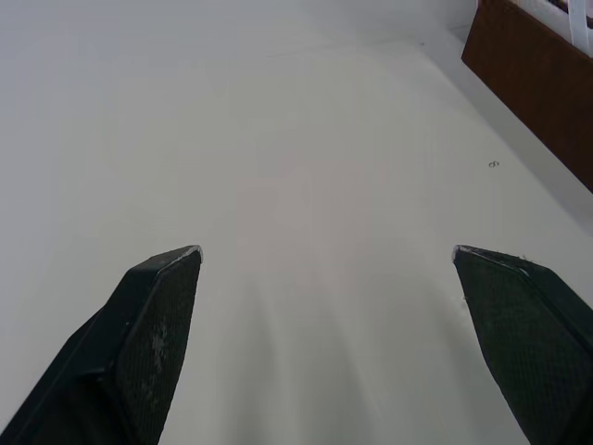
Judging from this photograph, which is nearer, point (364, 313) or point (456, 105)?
point (364, 313)

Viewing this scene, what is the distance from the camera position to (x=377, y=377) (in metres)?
0.141

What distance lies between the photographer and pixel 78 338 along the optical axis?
0.059m

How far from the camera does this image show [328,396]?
0.140 metres

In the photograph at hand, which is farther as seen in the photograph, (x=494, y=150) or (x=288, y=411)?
(x=494, y=150)

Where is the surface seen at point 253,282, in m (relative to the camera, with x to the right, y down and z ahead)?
(-0.021, 0.029, 0.170)

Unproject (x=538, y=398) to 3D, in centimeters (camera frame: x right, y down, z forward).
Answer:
(4.5, 3.3, 6.7)

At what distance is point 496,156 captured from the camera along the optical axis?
0.710ft

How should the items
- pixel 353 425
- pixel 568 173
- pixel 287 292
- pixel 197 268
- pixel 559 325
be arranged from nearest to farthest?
pixel 559 325 → pixel 197 268 → pixel 353 425 → pixel 287 292 → pixel 568 173

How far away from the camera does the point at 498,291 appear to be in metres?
0.080

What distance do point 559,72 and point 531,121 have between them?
0.101 ft

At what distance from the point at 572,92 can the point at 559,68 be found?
16 millimetres

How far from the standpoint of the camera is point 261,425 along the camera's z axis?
13.6cm

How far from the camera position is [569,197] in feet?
0.633

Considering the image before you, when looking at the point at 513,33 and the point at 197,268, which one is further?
the point at 513,33

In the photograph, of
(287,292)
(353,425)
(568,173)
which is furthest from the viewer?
(568,173)

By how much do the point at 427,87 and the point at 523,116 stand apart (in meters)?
0.068

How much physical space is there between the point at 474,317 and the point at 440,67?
0.244 metres

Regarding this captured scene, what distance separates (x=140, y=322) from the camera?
0.202ft

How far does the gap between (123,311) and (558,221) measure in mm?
204

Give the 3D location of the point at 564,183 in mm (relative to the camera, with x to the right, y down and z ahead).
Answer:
(146, -20, 199)

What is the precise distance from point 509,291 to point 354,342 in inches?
3.33

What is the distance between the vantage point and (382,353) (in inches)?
5.72
